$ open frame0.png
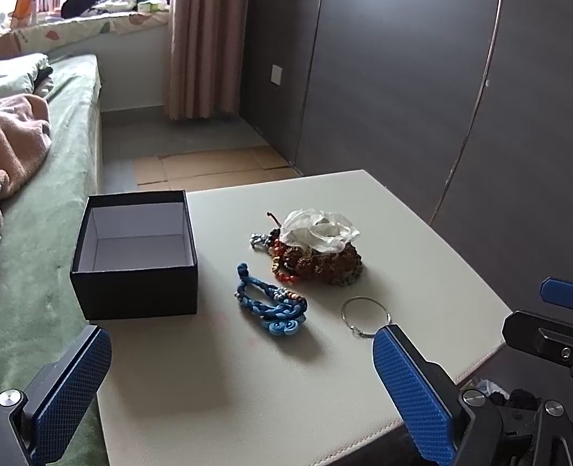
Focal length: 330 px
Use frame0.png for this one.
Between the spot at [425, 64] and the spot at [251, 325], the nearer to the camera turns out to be the spot at [251, 325].
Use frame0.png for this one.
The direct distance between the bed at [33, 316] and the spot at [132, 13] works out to 1.719 metres.
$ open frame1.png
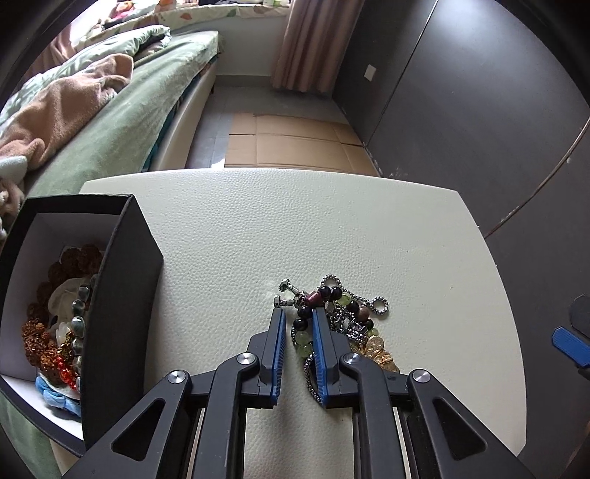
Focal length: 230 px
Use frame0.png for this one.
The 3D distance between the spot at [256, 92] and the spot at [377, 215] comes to 1.443 metres.
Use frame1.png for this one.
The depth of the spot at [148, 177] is 0.157 metres.
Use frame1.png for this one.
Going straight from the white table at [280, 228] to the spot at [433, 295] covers 0.132 metres.
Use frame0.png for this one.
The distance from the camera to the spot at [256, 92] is 1.670 metres.
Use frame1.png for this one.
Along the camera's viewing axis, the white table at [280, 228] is 0.159 metres out.
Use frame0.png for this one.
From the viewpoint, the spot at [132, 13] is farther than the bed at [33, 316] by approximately 1.073 metres.
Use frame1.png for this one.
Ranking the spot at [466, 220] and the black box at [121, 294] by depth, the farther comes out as the spot at [466, 220].
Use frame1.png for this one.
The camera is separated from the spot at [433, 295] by 0.159 metres.
